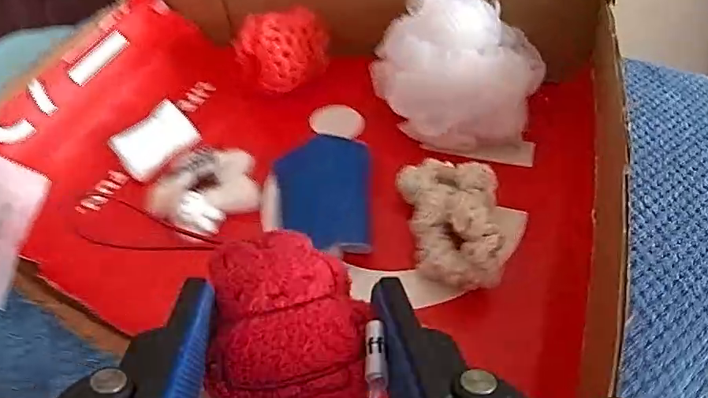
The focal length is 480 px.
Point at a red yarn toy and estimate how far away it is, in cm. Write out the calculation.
Location: (282, 50)
Edges: (276, 13), (290, 91)
Span in the image = sqrt((290 - 276)^2 + (91 - 13)^2) = 79 px
True span: about 5.1 cm
Distance from the camera = focal length * true span / span in the image = 480 * 5.1 / 79 = 31.0 cm
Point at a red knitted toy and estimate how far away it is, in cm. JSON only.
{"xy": [287, 345], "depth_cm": 10.2}
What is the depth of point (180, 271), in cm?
23.2
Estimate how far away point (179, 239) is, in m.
0.247
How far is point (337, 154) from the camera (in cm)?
25.2
